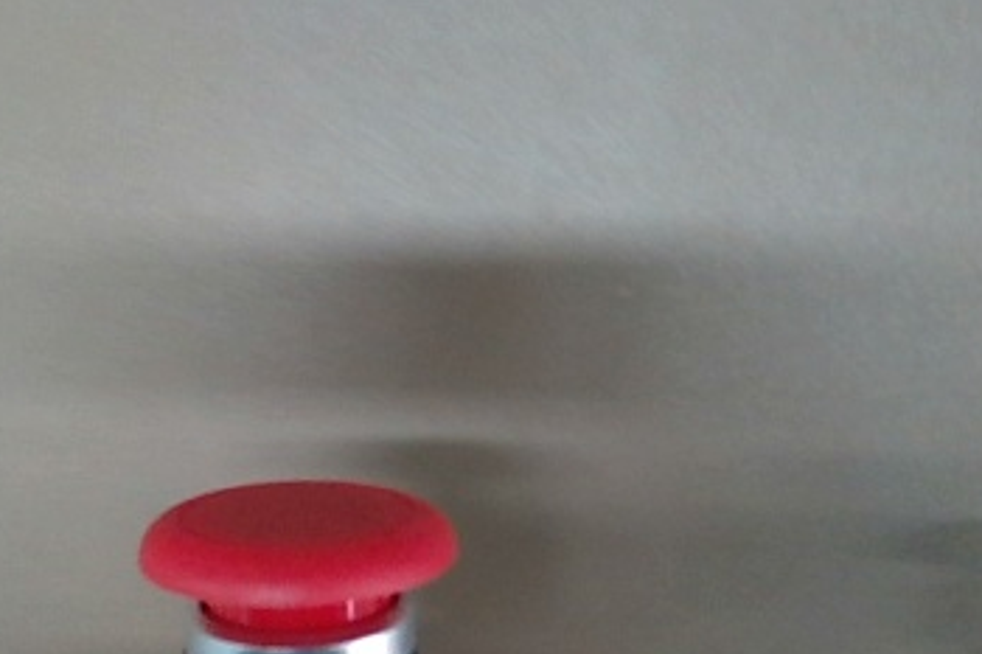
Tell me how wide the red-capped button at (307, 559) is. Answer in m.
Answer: Just about 0.038 meters.
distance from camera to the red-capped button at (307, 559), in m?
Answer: That's 0.125 meters.
